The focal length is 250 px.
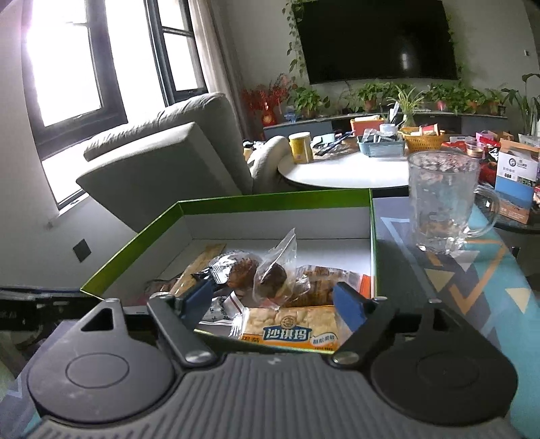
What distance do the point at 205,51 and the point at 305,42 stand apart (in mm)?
989

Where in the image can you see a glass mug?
(442,203)

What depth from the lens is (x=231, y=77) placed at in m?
2.180

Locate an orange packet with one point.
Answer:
(294, 328)

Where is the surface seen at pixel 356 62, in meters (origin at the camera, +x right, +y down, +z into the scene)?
(0.817, -1.593, 1.994)

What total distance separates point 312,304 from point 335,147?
957 mm

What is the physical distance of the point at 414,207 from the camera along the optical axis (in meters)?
0.245

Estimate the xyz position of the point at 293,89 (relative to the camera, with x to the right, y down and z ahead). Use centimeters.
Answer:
(20.4, -135.6, 225.7)

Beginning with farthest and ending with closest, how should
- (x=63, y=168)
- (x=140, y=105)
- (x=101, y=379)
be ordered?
(x=140, y=105)
(x=63, y=168)
(x=101, y=379)

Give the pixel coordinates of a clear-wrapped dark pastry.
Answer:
[273, 274]

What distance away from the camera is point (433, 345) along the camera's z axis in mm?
53

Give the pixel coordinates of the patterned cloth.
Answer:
(473, 287)

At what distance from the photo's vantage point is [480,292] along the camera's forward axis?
0.581ft

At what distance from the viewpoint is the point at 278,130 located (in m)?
2.392

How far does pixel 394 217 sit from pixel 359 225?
7.9cm

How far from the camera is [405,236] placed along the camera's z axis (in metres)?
0.288

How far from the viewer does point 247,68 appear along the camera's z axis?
2.296m

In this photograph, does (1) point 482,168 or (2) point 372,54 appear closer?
(1) point 482,168

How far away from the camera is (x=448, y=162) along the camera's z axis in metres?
0.221

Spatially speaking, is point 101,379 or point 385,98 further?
point 385,98

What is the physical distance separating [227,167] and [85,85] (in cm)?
122.1
